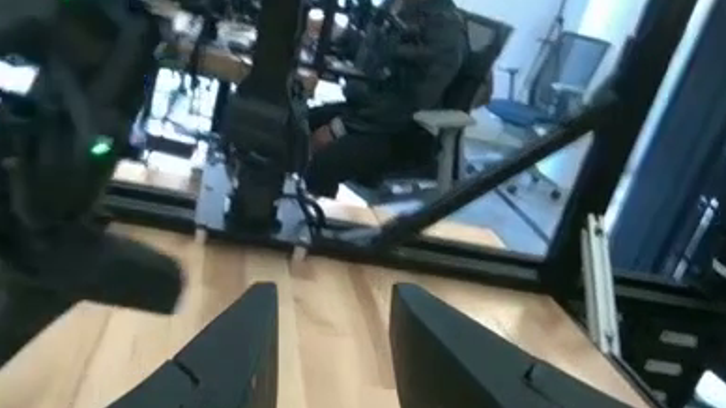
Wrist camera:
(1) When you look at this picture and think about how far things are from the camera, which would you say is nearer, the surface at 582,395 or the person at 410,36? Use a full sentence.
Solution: Between the person at 410,36 and the surface at 582,395, the nearer to the camera turns out to be the surface at 582,395.
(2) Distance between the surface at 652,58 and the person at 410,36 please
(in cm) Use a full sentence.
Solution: Taking depth into account, the surface at 652,58 and the person at 410,36 are 138.4 cm apart.
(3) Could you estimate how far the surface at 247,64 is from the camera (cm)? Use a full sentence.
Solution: In this image, the depth of the surface at 247,64 is roughly 57.2 cm.
